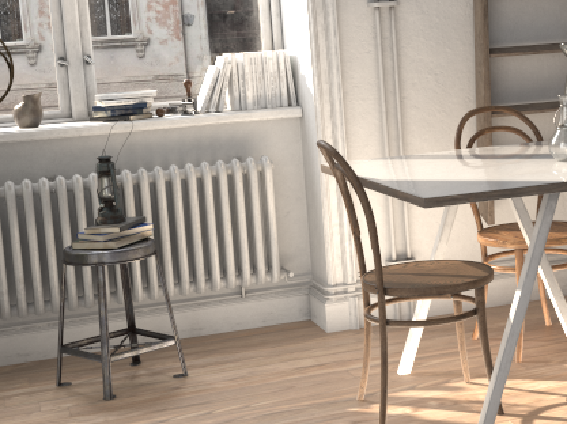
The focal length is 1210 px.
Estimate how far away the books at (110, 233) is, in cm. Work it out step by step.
Endpoints: (76, 239), (153, 232)
True size ~ 28.7 cm
Size in pixels = sqrt((153 - 76)**2 + (239 - 232)**2) = 77 px
Distance = focal length * true size / size in pixels = 1210 * 28.7 / 77 = 451.0 cm
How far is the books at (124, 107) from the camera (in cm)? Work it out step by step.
Endpoints: (92, 109), (150, 105)
True size ~ 24.3 cm
Size in pixels = sqrt((150 - 92)**2 + (109 - 105)**2) = 58 px
Distance = focal length * true size / size in pixels = 1210 * 24.3 / 58 = 506.9 cm
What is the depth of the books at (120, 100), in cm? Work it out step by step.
Endpoints: (95, 100), (153, 99)
True size ~ 24.4 cm
Size in pixels = sqrt((153 - 95)**2 + (100 - 99)**2) = 58 px
Distance = focal length * true size / size in pixels = 1210 * 24.4 / 58 = 509.0 cm
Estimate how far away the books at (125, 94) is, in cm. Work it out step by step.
Endpoints: (95, 96), (156, 94)
True size ~ 25.7 cm
Size in pixels = sqrt((156 - 95)**2 + (96 - 94)**2) = 61 px
Distance = focal length * true size / size in pixels = 1210 * 25.7 / 61 = 509.8 cm
